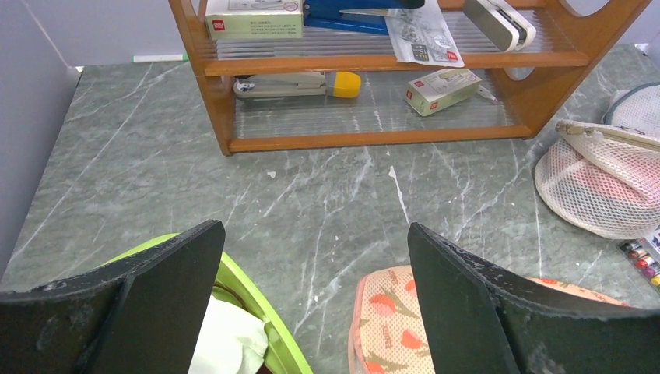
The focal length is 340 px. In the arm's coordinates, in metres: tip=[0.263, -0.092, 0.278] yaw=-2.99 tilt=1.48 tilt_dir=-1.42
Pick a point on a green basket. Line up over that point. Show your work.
Green basket: pixel (227, 290)
Where the gripper would land: (312, 339)
Offset right in the image ≈ -0.097 m
Offset up in the image ≈ 0.045 m
Image right, in the arm's axes = (cos(yaw), sin(yaw)) = (cos(-2.99), sin(-2.99)) = (-0.989, -0.151)
Image up, in the arm's axes = (-sin(yaw), cos(yaw)) = (0.151, -0.989)
Move = offset right * image right + offset up * image up = -0.097 * (-0.989, -0.151) + 0.045 * (0.151, -0.989) = (0.103, -0.030) m
New position = tip + move = (0.263, -0.092) + (0.103, -0.030) = (0.366, -0.122) m
Distance to move = sqrt(0.103^2 + (-0.030)^2) = 0.107 m
Lined up to begin with (within 0.02 m)? 0.107 >= 0.02, so no
